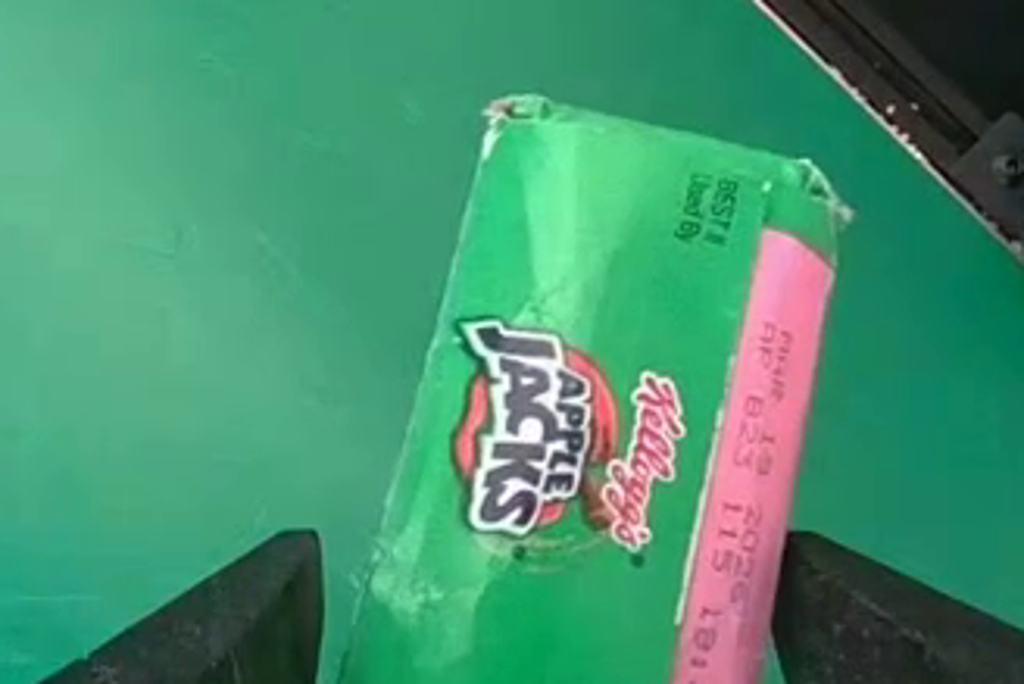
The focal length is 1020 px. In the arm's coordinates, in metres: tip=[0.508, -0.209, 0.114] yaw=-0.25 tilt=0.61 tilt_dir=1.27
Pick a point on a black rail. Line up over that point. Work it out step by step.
Black rail: pixel (860, 57)
Where the gripper would land: (551, 573)
Gap right in the image: about 0.090 m
Gap up in the image: about 0.132 m
Image right, in the arm's axes = (cos(yaw), sin(yaw)) = (cos(-0.25), sin(-0.25)) = (0.969, -0.247)
Image up, in the arm's axes = (-sin(yaw), cos(yaw)) = (0.247, 0.969)
Move = gap right * image right + gap up * image up = 0.090 * (0.969, -0.247) + 0.132 * (0.247, 0.969) = (0.120, 0.106) m
New position = tip + move = (0.508, -0.209) + (0.120, 0.106) = (0.628, -0.103) m
Length of the move = sqrt(0.120^2 + 0.106^2) = 0.160 m
Already lined up (within 0.02 m)? 0.160 >= 0.02, so no
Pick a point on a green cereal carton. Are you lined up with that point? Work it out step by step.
Green cereal carton: pixel (591, 463)
Where the gripper would land: (551, 573)
Gap right in the image: about 0.002 m
Gap up in the image: about 0.009 m
Image right, in the arm's axes = (cos(yaw), sin(yaw)) = (cos(-0.25), sin(-0.25)) = (0.969, -0.247)
Image up, in the arm's axes = (-sin(yaw), cos(yaw)) = (0.247, 0.969)
Move = gap right * image right + gap up * image up = 0.002 * (0.969, -0.247) + 0.009 * (0.247, 0.969) = (0.004, 0.008) m
New position = tip + move = (0.508, -0.209) + (0.004, 0.008) = (0.512, -0.201) m
Length of the move = sqrt(0.004^2 + 0.008^2) = 0.009 m
Lined up (within 0.02 m)? 0.009 < 0.02, so yes
